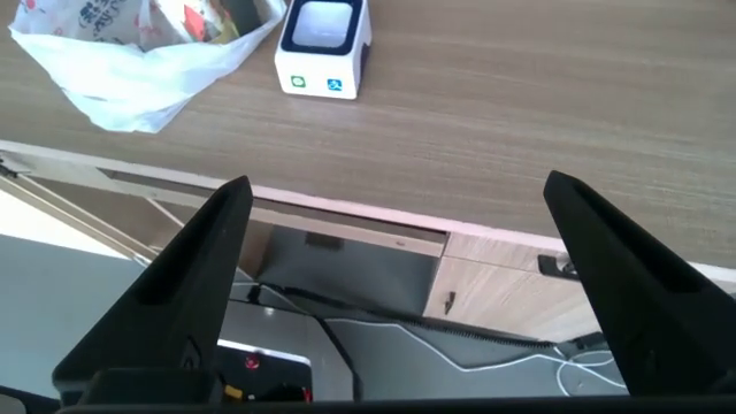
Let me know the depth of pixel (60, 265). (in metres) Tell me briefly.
Pixel (60, 265) appears at a camera distance of 1.174 m.

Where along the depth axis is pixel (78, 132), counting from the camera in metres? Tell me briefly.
In this image, the depth of pixel (78, 132) is roughly 0.470 m.

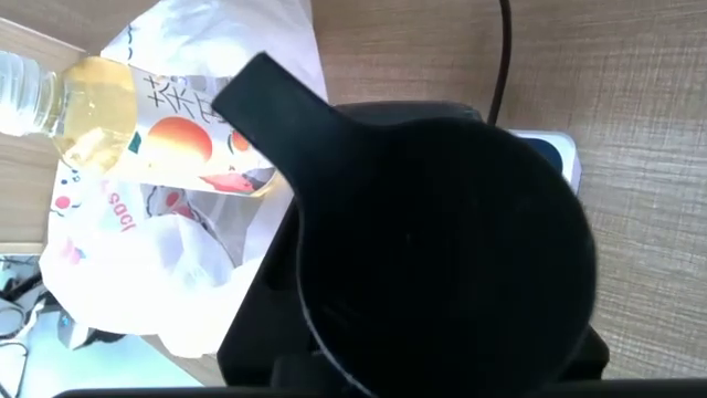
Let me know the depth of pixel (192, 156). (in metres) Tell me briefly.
Pixel (192, 156) appears at a camera distance of 0.231 m.

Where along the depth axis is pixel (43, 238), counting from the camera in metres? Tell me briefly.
In this image, the depth of pixel (43, 238) is roughly 0.547 m.

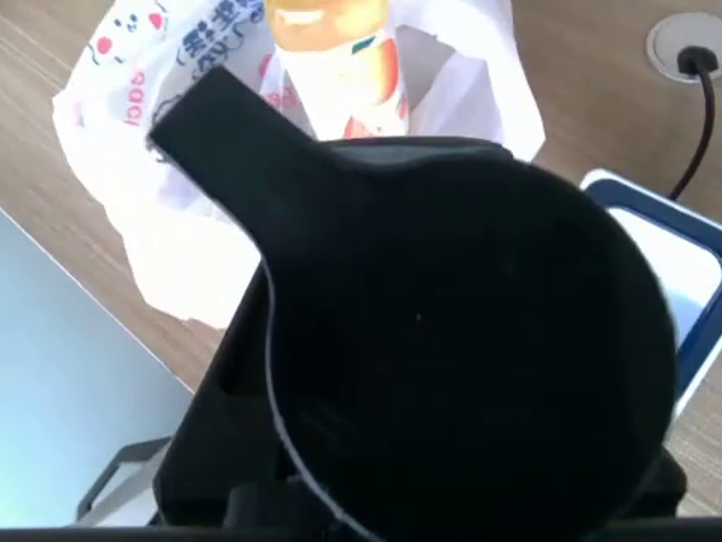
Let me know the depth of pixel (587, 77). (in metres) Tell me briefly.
Pixel (587, 77) appears at a camera distance of 0.374 m.

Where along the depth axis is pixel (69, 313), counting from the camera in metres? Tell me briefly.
In this image, the depth of pixel (69, 313) is roughly 1.193 m.

